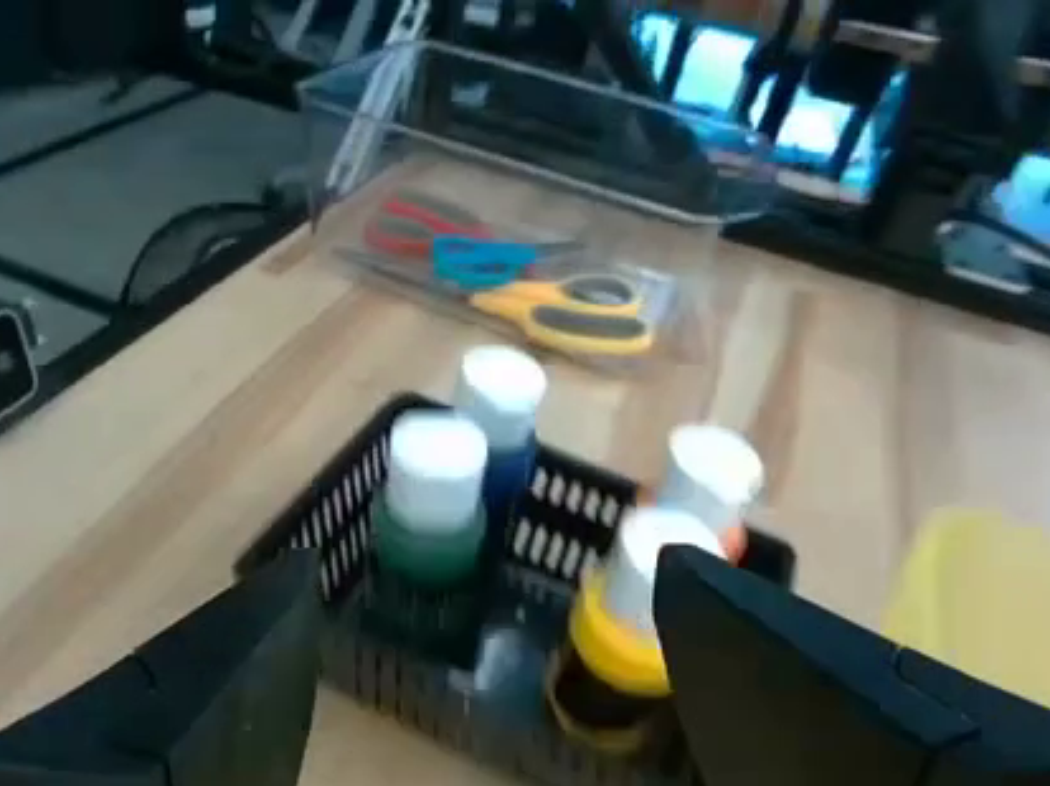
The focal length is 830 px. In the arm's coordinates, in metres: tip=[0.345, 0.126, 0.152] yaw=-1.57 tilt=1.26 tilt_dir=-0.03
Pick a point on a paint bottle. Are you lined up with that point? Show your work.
Paint bottle: at (604, 675)
Where the gripper would land if lowered vertically: below the image
Gap right in the image ≈ 0.043 m
Gap up in the image ≈ 0.060 m
Image right, in the arm's axes = (cos(yaw), sin(yaw)) = (cos(-1.57), sin(-1.57)) = (0.001, -1.000)
Image up, in the arm's axes = (-sin(yaw), cos(yaw)) = (1.000, 0.001)
Move = gap right * image right + gap up * image up = 0.043 * (0.001, -1.000) + 0.060 * (1.000, 0.001) = (0.060, -0.043) m
Goal = tip + move = (0.345, 0.126) + (0.060, -0.043) = (0.405, 0.083) m
Length of the move = sqrt(0.060^2 + (-0.043)^2) = 0.074 m
Lined up (within 0.02 m)? 0.074 >= 0.02, so no
